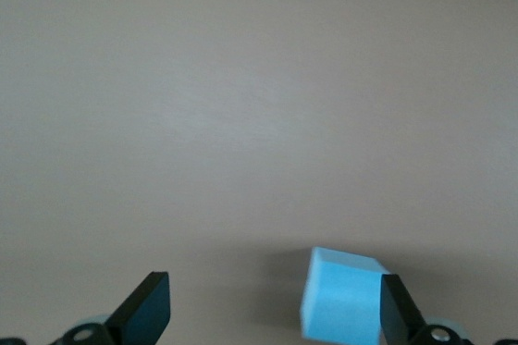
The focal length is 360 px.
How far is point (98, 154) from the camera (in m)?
0.340
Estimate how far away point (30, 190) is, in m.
0.336
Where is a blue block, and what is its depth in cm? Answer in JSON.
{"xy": [339, 309], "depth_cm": 29.4}
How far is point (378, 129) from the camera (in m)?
0.352
